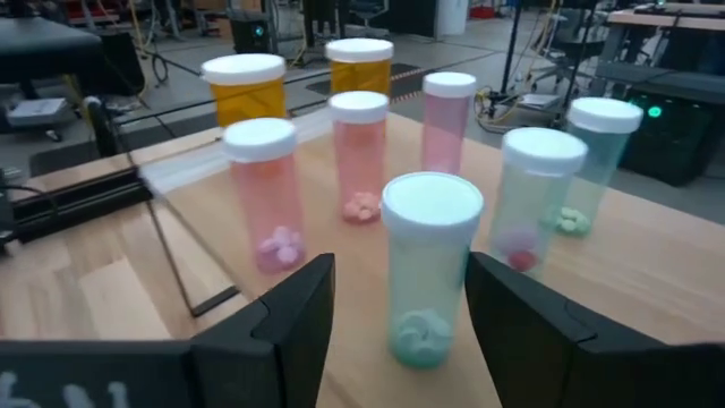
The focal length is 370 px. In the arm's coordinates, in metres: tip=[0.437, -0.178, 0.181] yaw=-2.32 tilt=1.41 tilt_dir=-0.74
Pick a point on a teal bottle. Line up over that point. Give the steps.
Teal bottle: at (428, 269)
Where the gripper would land: (402, 268)
Offset right in the image ≈ 0.007 m
Offset up in the image ≈ -0.007 m
Image right, in the arm's axes = (cos(yaw), sin(yaw)) = (cos(-2.32), sin(-2.32)) = (-0.681, -0.732)
Image up, in the arm's axes = (-sin(yaw), cos(yaw)) = (0.732, -0.681)
Move = offset right × image right + offset up × image up = 0.007 × (-0.681, -0.732) + (-0.007) × (0.732, -0.681) = (-0.010, 0.000) m
Target = tip + move = (0.437, -0.178) + (-0.010, 0.000) = (0.427, -0.178) m
Length of the move = √((-0.010)² + 0.000²) = 0.010 m
Already lined up (within 0.02 m)? 0.010 < 0.02, so yes
